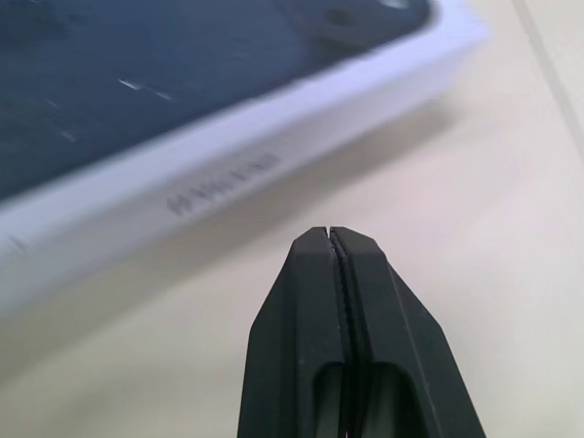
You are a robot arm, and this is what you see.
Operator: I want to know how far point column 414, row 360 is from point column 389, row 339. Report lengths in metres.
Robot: 0.005 metres.
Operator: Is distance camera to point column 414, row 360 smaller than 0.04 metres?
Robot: No.
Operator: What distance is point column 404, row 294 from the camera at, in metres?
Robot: 0.071 metres.
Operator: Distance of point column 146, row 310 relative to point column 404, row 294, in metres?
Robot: 0.082 metres.
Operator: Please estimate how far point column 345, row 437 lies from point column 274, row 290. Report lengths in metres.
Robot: 0.027 metres.
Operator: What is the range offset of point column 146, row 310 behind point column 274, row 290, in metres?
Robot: 0.049 metres.
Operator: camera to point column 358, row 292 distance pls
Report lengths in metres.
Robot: 0.070 metres.
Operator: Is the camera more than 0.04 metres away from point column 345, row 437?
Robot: Yes.
